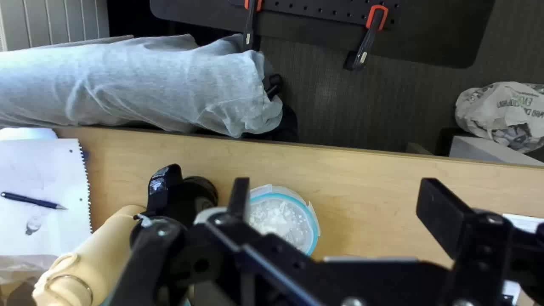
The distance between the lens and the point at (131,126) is 63.9 centimeters.
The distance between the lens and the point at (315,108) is 138.7 centimeters.
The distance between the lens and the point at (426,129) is 137.7 centimeters.
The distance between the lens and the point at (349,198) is 63.0 centimeters.
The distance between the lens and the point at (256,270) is 9.0 centimeters.
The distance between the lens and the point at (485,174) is 59.8 centimeters.
